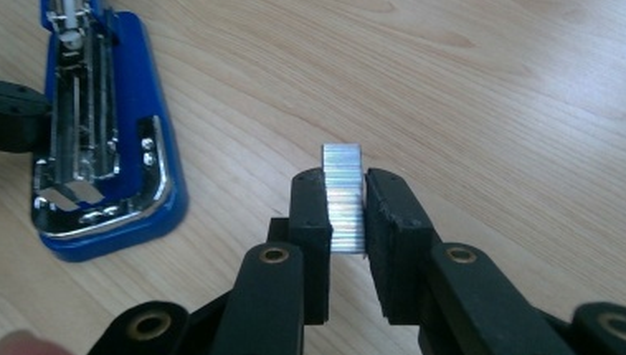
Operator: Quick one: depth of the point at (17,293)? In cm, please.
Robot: 14.0
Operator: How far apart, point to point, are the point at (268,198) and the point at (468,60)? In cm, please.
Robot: 13.1
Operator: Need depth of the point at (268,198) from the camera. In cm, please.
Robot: 15.6
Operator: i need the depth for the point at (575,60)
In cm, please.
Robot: 19.2
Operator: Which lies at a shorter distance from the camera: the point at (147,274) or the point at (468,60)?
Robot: point at (147,274)
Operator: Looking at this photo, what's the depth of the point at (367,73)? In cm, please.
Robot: 19.0
